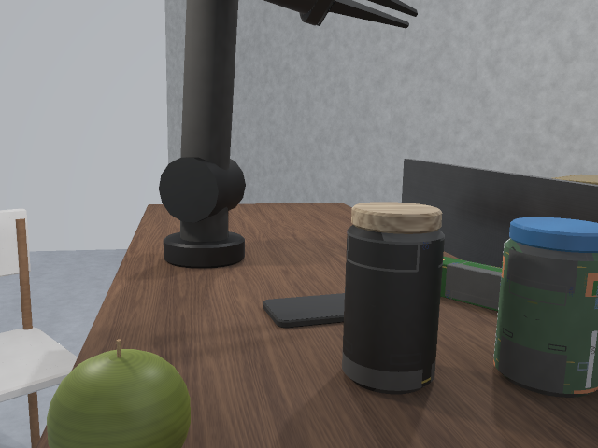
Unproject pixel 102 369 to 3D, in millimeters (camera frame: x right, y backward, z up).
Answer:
(-108, -292, -79)

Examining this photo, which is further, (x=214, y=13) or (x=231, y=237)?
(x=231, y=237)

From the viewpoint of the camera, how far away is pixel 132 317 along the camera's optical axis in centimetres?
57.3

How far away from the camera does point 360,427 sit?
1.216ft

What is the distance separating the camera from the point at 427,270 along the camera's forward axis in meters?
0.40

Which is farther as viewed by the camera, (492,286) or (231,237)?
(231,237)

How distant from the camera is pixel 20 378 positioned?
1392 mm

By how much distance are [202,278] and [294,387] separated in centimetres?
33.3

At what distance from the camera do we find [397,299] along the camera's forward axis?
399 millimetres

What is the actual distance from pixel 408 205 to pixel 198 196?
1.324 feet

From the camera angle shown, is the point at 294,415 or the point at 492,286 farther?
the point at 492,286

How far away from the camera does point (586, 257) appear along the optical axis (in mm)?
397

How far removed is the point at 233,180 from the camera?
31.86 inches

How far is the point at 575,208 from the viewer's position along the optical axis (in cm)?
87.1

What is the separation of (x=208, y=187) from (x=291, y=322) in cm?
28.4

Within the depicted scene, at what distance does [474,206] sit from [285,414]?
90.0 cm

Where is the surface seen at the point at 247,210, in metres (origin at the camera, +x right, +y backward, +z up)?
(-0.130, -1.342, 0.034)
